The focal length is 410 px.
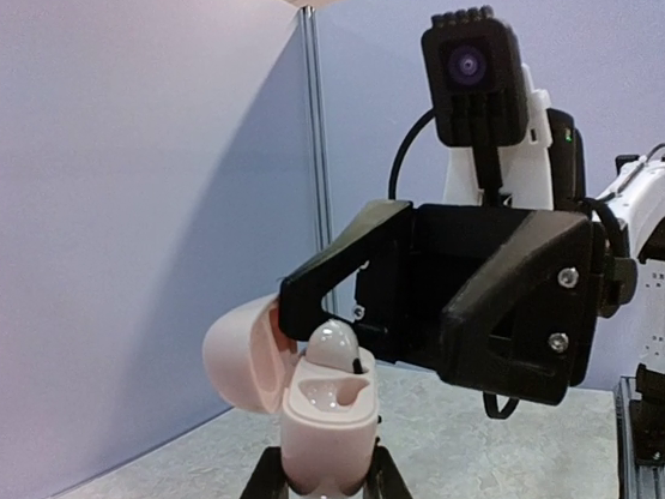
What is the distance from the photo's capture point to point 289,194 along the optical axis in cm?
95.9

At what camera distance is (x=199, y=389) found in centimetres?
72.8

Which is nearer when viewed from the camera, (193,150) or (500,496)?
(500,496)

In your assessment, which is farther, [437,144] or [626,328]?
[437,144]

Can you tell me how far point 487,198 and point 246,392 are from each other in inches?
5.10

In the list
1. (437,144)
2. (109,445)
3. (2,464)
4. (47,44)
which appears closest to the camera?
(2,464)

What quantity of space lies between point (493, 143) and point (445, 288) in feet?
0.198

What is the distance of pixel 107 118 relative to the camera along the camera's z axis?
1.861 ft

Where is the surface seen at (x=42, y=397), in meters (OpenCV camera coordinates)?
(-0.429, 0.219, 0.470)

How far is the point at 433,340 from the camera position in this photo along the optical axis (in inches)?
6.33

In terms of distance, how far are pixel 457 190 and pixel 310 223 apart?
859 mm

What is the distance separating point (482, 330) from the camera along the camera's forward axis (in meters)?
0.084

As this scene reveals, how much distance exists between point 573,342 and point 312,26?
108.6 centimetres

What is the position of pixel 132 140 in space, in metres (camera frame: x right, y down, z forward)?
(-0.334, -0.183, 0.610)

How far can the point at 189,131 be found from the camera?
71.1 centimetres

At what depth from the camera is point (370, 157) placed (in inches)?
38.05

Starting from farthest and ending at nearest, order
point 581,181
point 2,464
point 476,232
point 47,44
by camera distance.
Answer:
point 47,44 → point 2,464 → point 581,181 → point 476,232

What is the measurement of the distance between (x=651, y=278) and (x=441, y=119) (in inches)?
17.85

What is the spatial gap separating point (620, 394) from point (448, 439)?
395 mm

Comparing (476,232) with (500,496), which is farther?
(500,496)

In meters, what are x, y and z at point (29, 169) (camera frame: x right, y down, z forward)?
(-0.433, -0.116, 0.465)

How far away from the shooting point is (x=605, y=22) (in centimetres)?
60.5

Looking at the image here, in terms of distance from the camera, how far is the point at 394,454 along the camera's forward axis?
1.919 ft
